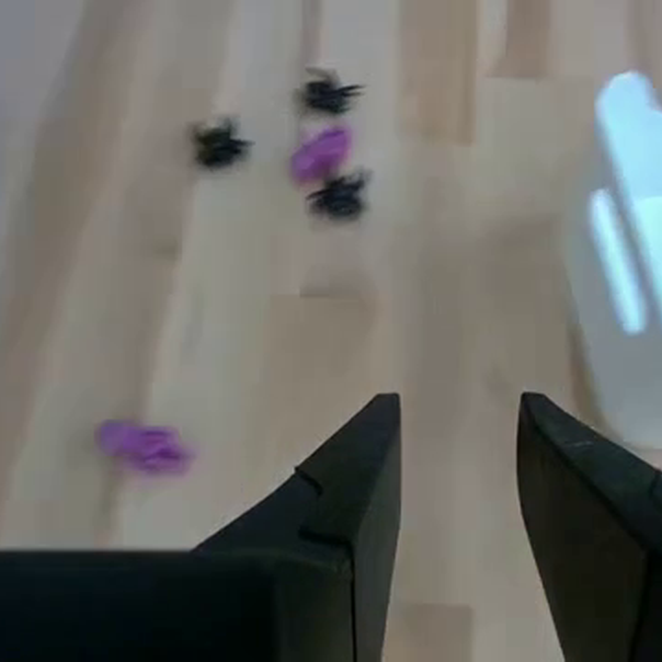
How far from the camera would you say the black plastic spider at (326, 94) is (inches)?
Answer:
12.0 in.
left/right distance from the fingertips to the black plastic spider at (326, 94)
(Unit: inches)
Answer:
Left 2.2 in.
